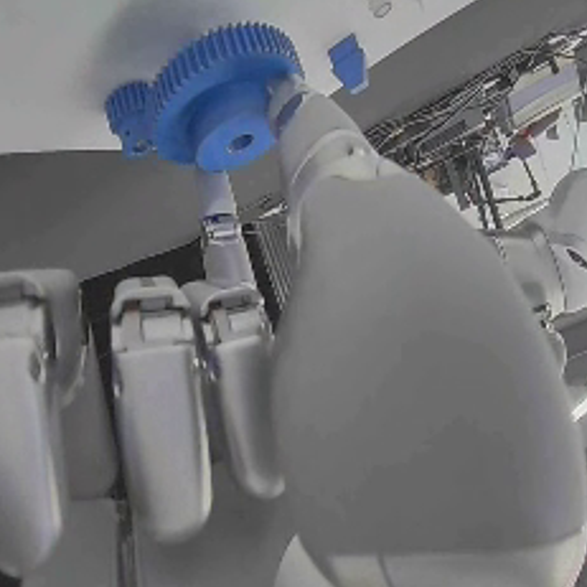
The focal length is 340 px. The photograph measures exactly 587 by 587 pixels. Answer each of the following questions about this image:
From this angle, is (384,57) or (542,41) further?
(542,41)

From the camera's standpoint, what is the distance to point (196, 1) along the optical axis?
0.328 feet

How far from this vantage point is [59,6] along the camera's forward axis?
0.071 meters

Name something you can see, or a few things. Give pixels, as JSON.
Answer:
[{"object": "gear", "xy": [229, 100]}]

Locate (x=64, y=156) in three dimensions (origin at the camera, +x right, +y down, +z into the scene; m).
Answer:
(-0.121, -0.054, 0.150)

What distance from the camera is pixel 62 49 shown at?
0.281 feet

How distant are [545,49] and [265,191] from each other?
1.630 ft

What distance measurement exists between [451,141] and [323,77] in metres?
0.446

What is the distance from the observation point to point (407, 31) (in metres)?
0.195

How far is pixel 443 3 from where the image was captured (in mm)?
169

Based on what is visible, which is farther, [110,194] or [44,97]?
[110,194]

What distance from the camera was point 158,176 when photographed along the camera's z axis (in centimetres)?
24.8

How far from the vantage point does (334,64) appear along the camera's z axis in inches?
7.04

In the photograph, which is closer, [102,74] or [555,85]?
[102,74]

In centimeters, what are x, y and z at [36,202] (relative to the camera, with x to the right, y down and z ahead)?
(-15.8, -4.0, 17.3)

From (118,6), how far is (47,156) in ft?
0.302

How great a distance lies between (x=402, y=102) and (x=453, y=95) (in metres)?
0.125

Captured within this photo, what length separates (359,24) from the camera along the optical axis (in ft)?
0.540
